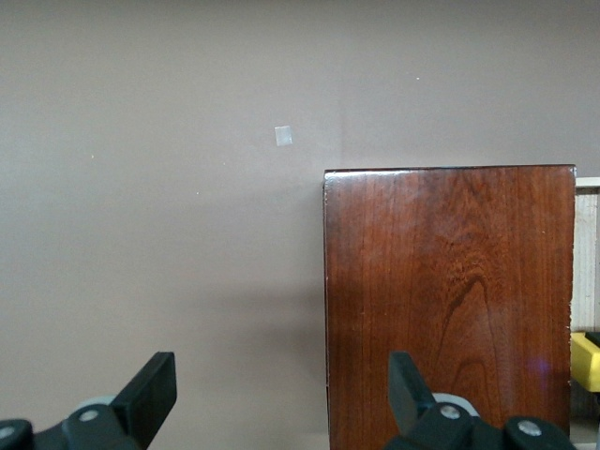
[request] At what distance from the camera does the box located at (450,300) appear? Reply in plain English.
[reply] The box located at (450,300) lies at roughly 37.8 cm from the camera.
[request] How far away from the viewer does pixel (550,338) sit? Reply in plain English.
[reply] The camera sees pixel (550,338) at a depth of 37.8 cm.
[request] Give me the range from the camera to the block located at (586,362). Reply in plain English.
[reply] Relative to the camera, the block located at (586,362) sits at a depth of 41.9 cm.
[request] Can you measure the block located at (586,362) to the box located at (450,300)? Reply in plain English.
[reply] Measured point to point, the block located at (586,362) and the box located at (450,300) are 19.7 cm apart.
[request] What's the camera depth reading for pixel (352,84)? Reply in plain English.
[reply] Looking through the camera, pixel (352,84) is about 57.0 cm away.
[request] How far is pixel (471,112) from me, looking through this camera? Reply in plain English.
[reply] From where the picture was taken, pixel (471,112) is about 56.7 cm away.
